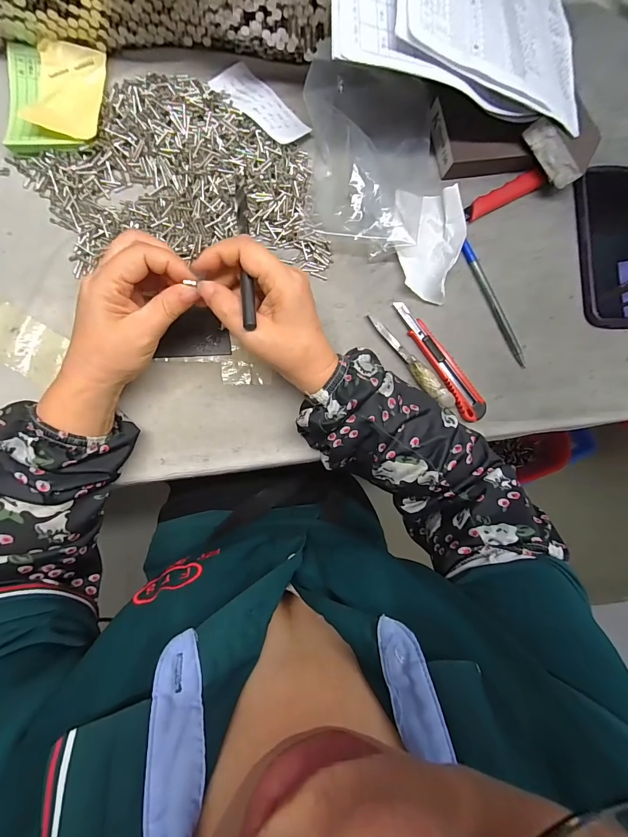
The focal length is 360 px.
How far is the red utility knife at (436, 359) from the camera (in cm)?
35.1
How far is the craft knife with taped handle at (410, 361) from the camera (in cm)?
34.3
